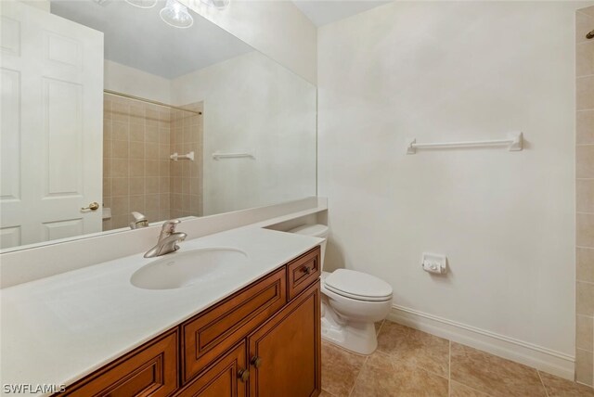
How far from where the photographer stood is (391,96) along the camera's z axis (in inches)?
71.8

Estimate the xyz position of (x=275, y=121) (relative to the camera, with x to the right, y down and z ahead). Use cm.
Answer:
(-16, -58, 188)

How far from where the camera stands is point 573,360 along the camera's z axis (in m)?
1.37

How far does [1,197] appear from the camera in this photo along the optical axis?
0.72 meters

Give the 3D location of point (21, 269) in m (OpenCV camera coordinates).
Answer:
(-0.80, 0.21, 0.74)

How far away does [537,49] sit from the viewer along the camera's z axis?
140cm

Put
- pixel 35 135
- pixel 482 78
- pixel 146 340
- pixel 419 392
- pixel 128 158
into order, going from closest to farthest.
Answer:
pixel 146 340 → pixel 35 135 → pixel 128 158 → pixel 419 392 → pixel 482 78

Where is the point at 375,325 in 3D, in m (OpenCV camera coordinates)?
(0.58, 0.94, 1.87)

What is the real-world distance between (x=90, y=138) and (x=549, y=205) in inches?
87.0

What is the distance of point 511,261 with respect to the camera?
1.51m

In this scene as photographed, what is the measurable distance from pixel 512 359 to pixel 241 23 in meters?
2.57

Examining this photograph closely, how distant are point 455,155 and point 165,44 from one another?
173 centimetres

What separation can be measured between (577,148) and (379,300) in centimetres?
131

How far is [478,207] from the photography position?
1.58m

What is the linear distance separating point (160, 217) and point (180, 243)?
14cm

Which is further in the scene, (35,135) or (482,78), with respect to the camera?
(482,78)

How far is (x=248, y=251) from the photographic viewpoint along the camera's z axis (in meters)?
1.02

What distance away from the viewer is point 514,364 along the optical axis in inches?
58.4

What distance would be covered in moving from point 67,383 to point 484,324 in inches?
79.9

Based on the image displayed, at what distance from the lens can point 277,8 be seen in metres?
1.75

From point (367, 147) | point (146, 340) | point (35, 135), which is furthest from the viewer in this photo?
point (367, 147)

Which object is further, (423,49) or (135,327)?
(423,49)

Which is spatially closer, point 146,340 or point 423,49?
point 146,340
